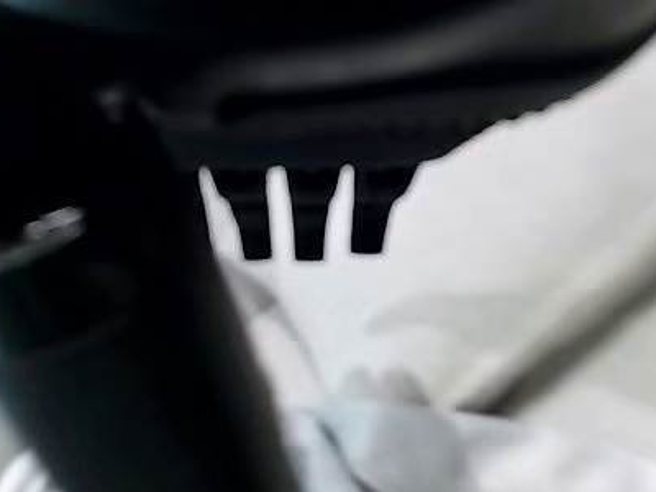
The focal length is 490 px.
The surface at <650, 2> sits 66 millimetres from the camera.
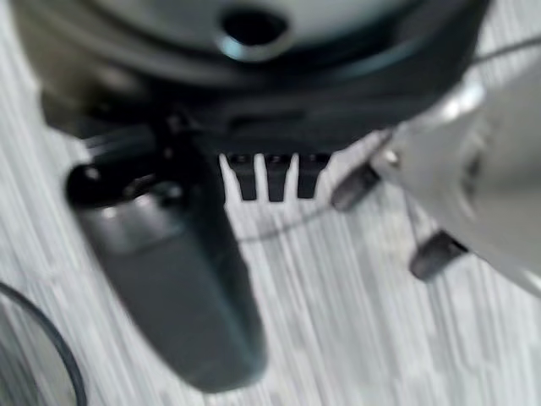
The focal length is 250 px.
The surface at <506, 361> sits 634 millimetres from the camera.
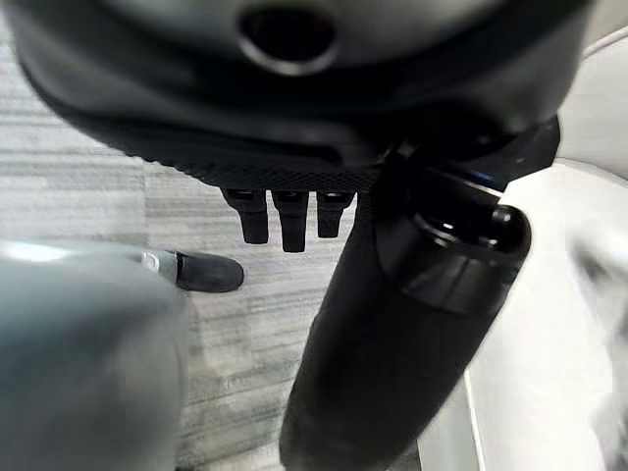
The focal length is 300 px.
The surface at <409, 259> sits 68 millimetres from the camera.
